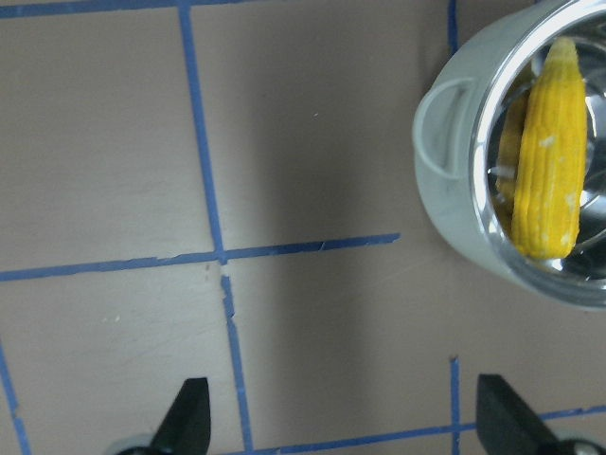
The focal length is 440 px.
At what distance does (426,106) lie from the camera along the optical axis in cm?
30.7

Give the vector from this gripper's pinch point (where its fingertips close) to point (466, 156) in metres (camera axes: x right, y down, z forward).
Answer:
(0.099, -0.107, 0.143)

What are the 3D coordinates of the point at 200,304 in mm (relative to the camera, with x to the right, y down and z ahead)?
(-108, 78, 452)

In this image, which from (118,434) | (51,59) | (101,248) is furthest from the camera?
(118,434)

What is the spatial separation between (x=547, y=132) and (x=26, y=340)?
524mm

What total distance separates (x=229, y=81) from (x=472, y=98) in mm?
217

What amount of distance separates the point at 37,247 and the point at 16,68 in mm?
165

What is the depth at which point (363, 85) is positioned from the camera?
16.34 inches

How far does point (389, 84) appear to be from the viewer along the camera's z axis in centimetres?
41.7

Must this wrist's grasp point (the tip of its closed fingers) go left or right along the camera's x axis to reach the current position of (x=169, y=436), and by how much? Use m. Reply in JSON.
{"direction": "left", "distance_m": 0.047}

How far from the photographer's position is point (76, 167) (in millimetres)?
412

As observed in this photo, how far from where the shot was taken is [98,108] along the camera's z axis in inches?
15.81

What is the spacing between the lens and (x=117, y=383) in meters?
0.465

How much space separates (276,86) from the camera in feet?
1.343

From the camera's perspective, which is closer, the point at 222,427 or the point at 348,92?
the point at 348,92

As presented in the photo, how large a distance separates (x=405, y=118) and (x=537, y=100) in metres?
0.115

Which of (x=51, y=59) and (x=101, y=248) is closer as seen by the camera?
(x=51, y=59)

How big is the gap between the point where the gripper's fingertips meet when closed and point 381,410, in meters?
0.376

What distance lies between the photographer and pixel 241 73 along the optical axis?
15.92 inches

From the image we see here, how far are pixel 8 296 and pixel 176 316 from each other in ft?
0.539

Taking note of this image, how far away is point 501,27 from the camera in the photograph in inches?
12.75

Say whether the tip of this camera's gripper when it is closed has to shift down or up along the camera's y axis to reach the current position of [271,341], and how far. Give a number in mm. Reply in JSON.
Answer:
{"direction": "down", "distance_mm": 62}

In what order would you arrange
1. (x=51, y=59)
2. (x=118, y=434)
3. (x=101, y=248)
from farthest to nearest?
(x=118, y=434) > (x=101, y=248) > (x=51, y=59)

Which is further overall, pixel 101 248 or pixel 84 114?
pixel 101 248

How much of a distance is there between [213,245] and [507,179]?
285 mm

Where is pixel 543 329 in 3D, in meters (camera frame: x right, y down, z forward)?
(0.267, 0.112, 0.491)

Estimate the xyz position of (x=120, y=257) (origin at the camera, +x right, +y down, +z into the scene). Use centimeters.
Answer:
(-18.3, 2.8, 43.4)
